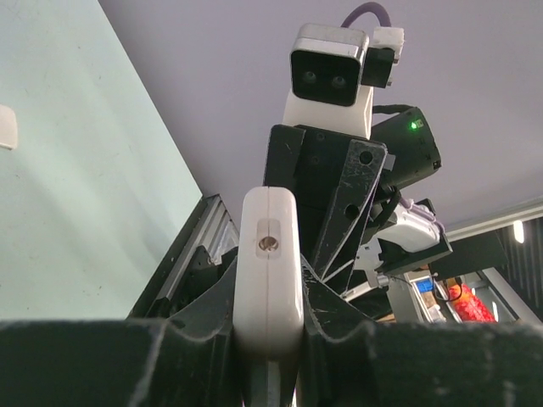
Which is at less depth: the point at (310,305) or the point at (38,125)?
1: the point at (310,305) 2: the point at (38,125)
-> 1: the point at (310,305)
If you measured from the camera, would the point at (254,343) or the point at (441,362) be closer?
1: the point at (254,343) 2: the point at (441,362)
-> 2: the point at (441,362)
When you look at this picture and think about how far things are from the camera, which would you say is nearer, the point at (64,64) or the point at (447,165)?
1: the point at (447,165) 2: the point at (64,64)
-> 2: the point at (64,64)
